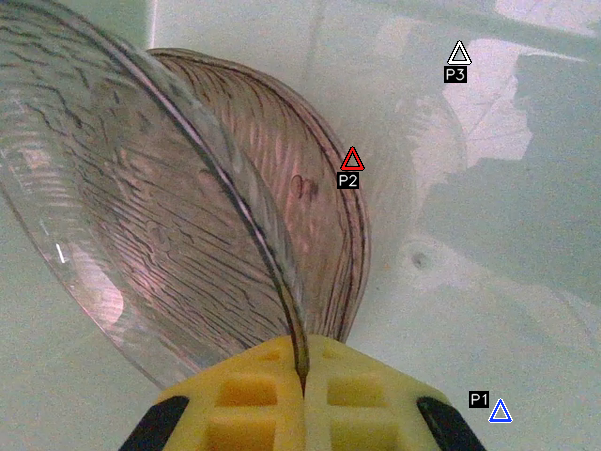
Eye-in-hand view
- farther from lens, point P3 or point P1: Point P1
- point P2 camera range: 5.2 inches
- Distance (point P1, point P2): 4.1 inches
